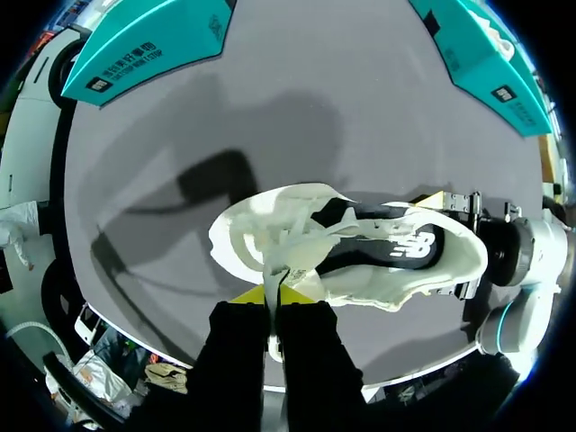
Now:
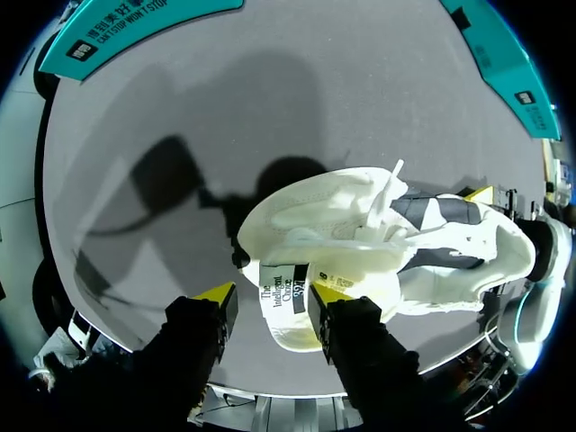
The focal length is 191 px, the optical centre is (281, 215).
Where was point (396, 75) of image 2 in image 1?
[350, 95]
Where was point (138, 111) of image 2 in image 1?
[147, 134]
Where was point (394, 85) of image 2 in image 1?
[347, 105]
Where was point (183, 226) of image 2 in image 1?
[179, 223]
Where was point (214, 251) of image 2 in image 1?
[200, 243]
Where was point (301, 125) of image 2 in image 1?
[262, 149]
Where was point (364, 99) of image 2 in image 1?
[316, 122]
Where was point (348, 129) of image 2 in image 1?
[299, 149]
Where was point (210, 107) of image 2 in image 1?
[199, 135]
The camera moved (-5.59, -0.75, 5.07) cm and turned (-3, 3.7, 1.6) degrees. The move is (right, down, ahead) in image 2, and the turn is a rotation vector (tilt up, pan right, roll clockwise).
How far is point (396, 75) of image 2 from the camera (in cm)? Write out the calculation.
Same point in image 1: (350, 95)
Lens distortion: too large to triangulate
Depth by eye: about 13.5 cm
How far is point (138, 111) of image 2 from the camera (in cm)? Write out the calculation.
Same point in image 1: (147, 134)
Lens distortion: too large to triangulate
Depth by eye: about 15.5 cm
